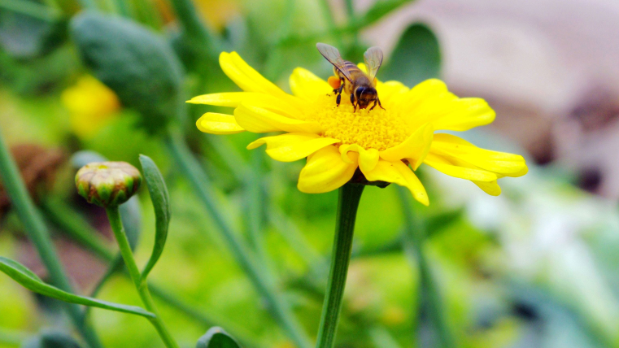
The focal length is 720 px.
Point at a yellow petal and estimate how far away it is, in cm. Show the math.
Pixel: (478, 156)
Edges: (433, 141), (527, 171)
Size in the image = √((527 − 433)² + (171 − 141)²) = 99 px
Actual size ≈ 1.5 cm
Depth = focal length × actual size ÷ size in the image = 720 × 1.5 ÷ 99 = 10.9 cm
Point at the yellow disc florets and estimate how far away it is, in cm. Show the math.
Pixel: (359, 124)
Edges: (311, 110), (407, 137)
Size in the image = √((407 − 311)² + (137 − 110)²) = 100 px
Actual size ≈ 1.6 cm
Depth = focal length × actual size ÷ size in the image = 720 × 1.6 ÷ 100 = 11.5 cm
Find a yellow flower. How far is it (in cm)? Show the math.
Pixel: (360, 130)
Edges: (190, 100), (523, 160)
Size in the image = √((523 − 190)² + (160 − 100)²) = 338 px
Actual size ≈ 5.2 cm
Depth = focal length × actual size ÷ size in the image = 720 × 5.2 ÷ 338 = 11.1 cm
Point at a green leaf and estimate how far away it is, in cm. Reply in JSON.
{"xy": [53, 290], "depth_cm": 9.8}
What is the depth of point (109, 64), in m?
0.163
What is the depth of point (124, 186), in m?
0.107
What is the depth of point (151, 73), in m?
0.167
